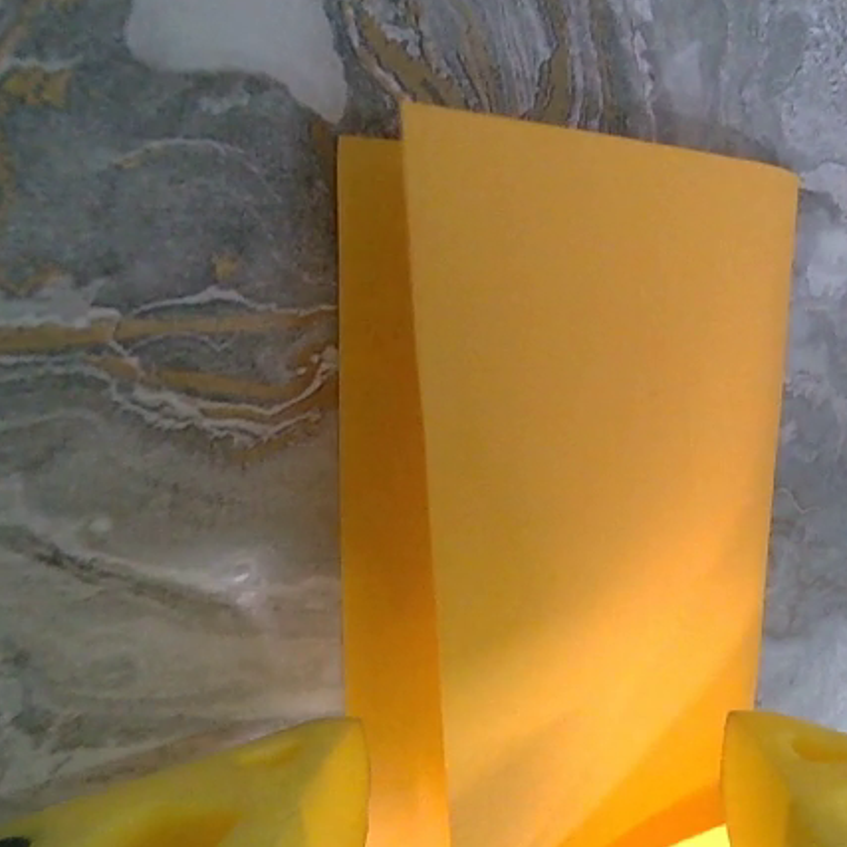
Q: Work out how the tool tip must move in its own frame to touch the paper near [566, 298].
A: right 0.1 inches, up 1.9 inches, forward 1.1 inches
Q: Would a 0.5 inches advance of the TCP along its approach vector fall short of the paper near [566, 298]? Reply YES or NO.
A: YES
